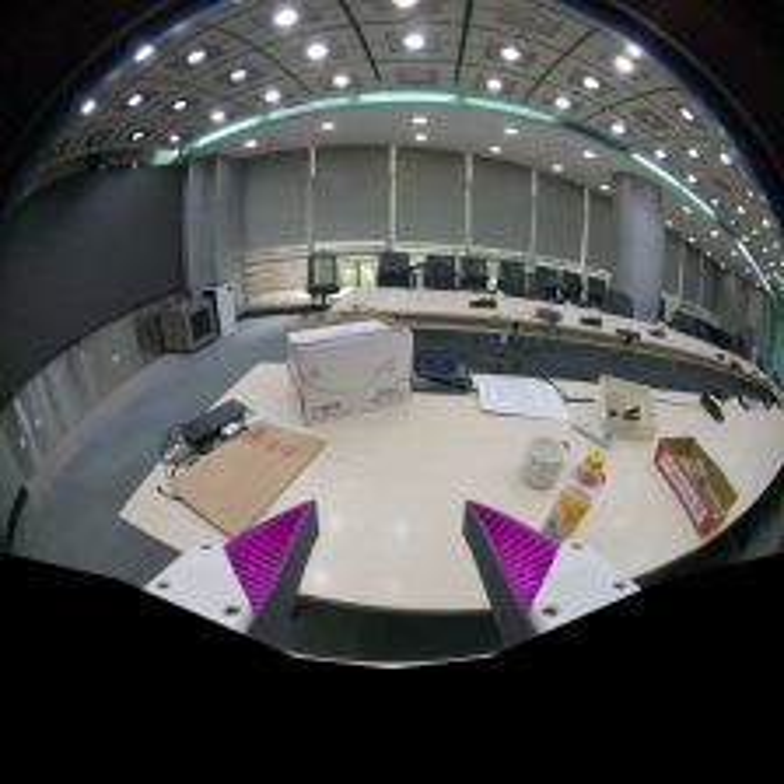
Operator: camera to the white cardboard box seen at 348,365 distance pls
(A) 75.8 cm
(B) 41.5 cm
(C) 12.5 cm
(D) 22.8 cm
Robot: A
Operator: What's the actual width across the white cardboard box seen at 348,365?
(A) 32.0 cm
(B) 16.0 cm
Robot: A
